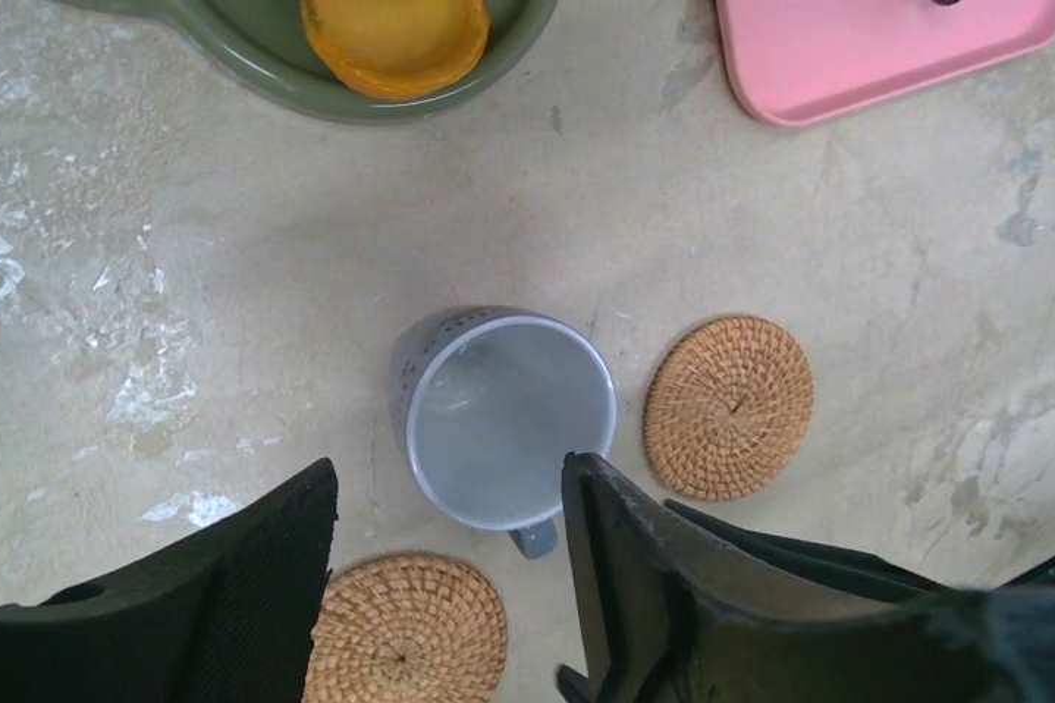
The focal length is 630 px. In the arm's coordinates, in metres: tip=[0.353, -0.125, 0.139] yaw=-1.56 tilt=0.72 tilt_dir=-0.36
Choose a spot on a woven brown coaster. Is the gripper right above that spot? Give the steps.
Woven brown coaster: pixel (727, 414)
Going straight down, the gripper lands at: (381, 369)
Gap right in the image ≈ 0.174 m
Gap up in the image ≈ -0.033 m
Image right, in the arm's axes = (cos(yaw), sin(yaw)) = (cos(-1.56), sin(-1.56)) = (0.011, -1.000)
Image up, in the arm's axes = (-sin(yaw), cos(yaw)) = (1.000, 0.011)
Move = gap right × image right + gap up × image up = 0.174 × (0.011, -1.000) + (-0.033) × (1.000, 0.011) = (-0.031, -0.174) m
Goal = tip + move = (0.353, -0.125) + (-0.031, -0.174) = (0.322, -0.299) m
Length of the move = √((-0.031)² + (-0.174)²) = 0.177 m
Lined up (within 0.02 m)? 0.177 ≥ 0.02, so no
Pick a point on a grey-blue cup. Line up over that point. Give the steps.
Grey-blue cup: pixel (502, 392)
Going straight down, the gripper lands at: (381, 369)
Gap right in the image ≈ 0.043 m
Gap up in the image ≈ -0.006 m
Image right, in the arm's axes = (cos(yaw), sin(yaw)) = (cos(-1.56), sin(-1.56)) = (0.011, -1.000)
Image up, in the arm's axes = (-sin(yaw), cos(yaw)) = (1.000, 0.011)
Move = gap right × image right + gap up × image up = 0.043 × (0.011, -1.000) + (-0.006) × (1.000, 0.011) = (-0.006, -0.043) m
Goal = tip + move = (0.353, -0.125) + (-0.006, -0.043) = (0.347, -0.168) m
Length of the move = √((-0.006)² + (-0.043)²) = 0.043 m
Lined up already (within 0.02 m)? 0.043 ≥ 0.02, so no
